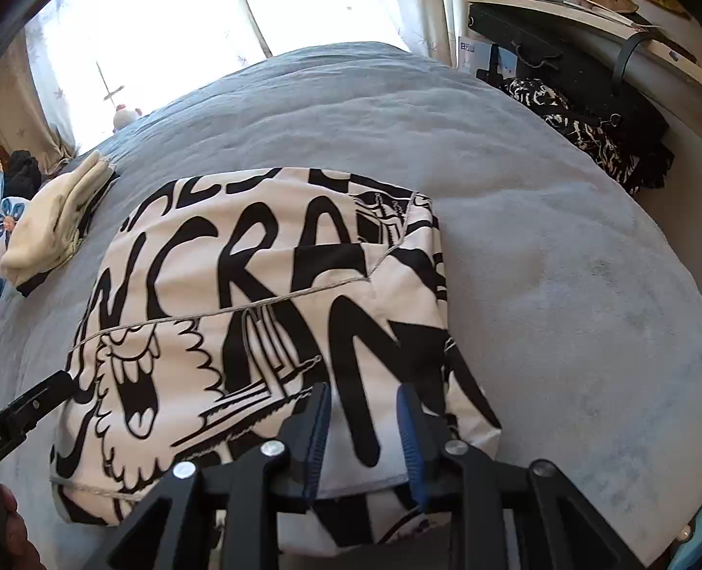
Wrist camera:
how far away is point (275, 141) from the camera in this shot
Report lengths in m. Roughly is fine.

0.34

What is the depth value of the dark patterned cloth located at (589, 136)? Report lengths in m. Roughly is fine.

0.54

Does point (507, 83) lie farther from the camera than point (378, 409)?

Yes.

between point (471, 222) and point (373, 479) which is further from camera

point (471, 222)

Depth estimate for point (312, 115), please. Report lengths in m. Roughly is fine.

0.38

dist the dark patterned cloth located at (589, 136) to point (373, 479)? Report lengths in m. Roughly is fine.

0.92

